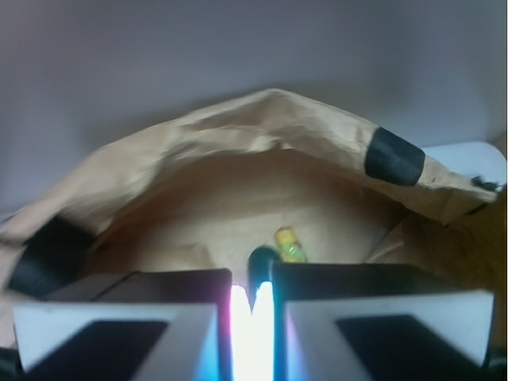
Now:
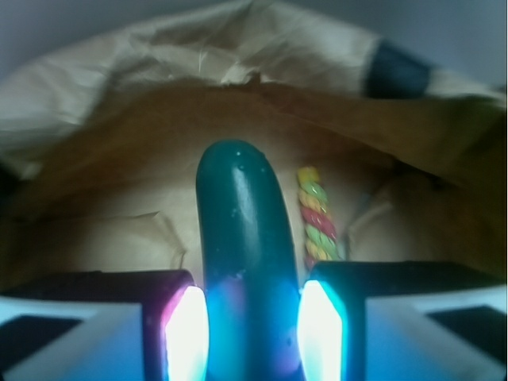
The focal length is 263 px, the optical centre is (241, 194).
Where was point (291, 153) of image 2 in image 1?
[313, 190]
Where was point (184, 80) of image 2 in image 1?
[220, 153]
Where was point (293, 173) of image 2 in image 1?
[315, 208]
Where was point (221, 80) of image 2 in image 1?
[249, 149]
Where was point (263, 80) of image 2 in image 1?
[283, 147]
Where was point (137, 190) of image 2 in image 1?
[179, 223]
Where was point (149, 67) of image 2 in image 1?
[194, 147]
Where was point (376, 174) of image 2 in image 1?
[393, 208]
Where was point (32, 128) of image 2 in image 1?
[107, 198]
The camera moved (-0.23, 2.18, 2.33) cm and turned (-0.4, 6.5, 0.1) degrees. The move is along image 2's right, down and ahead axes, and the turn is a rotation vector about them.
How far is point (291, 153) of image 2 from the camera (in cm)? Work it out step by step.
In image 1: (313, 190)
Lens distortion: small
With the camera's turn undone = (313, 190) rotated by (0.4, -6.5, -0.1) degrees = (282, 188)
Shift in y = 188 − 153 = 35 px
Pixels from centre = 188 − 194 = -6 px
Depth = (focal length × move down − pixels from centre × move ahead) ÷ shift = (263 × 2.18 − (-6) × 2.33) ÷ 35 = (573.34 − (-13.98)) ÷ 35 = 587.32 ÷ 35 = 16.8 cm
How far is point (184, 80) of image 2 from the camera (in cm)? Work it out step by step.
In image 1: (220, 153)
Lens distortion: small
With the camera's turn undone = (220, 153) rotated by (0.4, -6.5, -0.1) degrees = (189, 151)
Shift in y = 151 − 80 = 71 px
Pixels from centre = 151 − 194 = -43 px
Depth = (focal length × move down − pixels from centre × move ahead) ÷ shift = (263 × 2.18 − (-43) × 2.33) ÷ 71 = (573.34 − (-100.19)) ÷ 71 = 673.53 ÷ 71 = 9.5 cm
